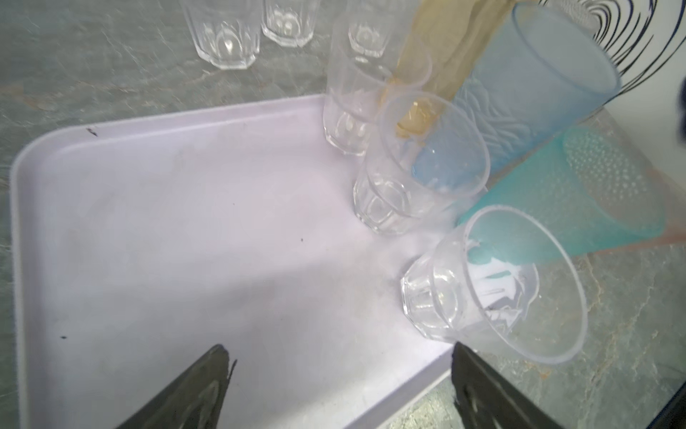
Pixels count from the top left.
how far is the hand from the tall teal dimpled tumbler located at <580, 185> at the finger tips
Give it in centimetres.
16.3 centimetres.
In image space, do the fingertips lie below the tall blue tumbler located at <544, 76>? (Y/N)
Y.
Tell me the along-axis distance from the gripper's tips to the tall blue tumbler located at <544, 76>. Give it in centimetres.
9.7 centimetres.
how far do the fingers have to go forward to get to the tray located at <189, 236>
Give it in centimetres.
9.9 centimetres.
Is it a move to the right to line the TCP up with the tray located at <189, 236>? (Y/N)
N.
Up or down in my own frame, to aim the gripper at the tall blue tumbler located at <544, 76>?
Up.
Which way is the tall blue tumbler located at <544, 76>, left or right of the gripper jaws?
Right.
